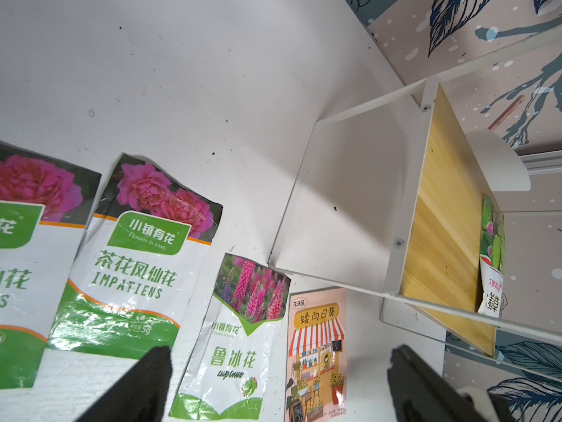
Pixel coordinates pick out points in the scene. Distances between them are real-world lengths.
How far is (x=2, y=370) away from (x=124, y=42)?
24.7 centimetres

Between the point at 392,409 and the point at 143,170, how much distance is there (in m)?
0.572

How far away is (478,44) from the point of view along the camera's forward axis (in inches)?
19.94

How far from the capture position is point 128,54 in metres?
0.225

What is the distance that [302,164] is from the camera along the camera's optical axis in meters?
0.357

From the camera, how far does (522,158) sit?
2.360 feet

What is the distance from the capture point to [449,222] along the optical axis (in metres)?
0.252

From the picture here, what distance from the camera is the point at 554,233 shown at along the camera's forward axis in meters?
0.641

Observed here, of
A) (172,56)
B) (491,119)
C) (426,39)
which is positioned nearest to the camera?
(172,56)

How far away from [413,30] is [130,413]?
651 mm

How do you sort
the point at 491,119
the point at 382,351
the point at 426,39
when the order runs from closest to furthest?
the point at 382,351, the point at 426,39, the point at 491,119

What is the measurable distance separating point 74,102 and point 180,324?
19.8cm

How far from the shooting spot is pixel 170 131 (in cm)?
24.6

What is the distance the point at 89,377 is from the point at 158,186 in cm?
15.1

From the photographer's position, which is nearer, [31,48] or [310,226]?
[31,48]

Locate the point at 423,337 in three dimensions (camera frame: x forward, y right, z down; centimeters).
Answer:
(58.5, 32.0, 26.7)

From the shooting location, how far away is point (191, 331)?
0.832 feet

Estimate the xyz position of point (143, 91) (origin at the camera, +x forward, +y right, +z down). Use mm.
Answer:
(232, -124, -101)

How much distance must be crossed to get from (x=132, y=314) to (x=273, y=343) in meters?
0.167

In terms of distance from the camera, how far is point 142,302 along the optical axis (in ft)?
0.739

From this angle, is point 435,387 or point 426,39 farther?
point 426,39

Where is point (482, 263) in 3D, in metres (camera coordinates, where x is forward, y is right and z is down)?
(0.308, 0.239, 0.059)

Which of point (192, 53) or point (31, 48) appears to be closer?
point (31, 48)
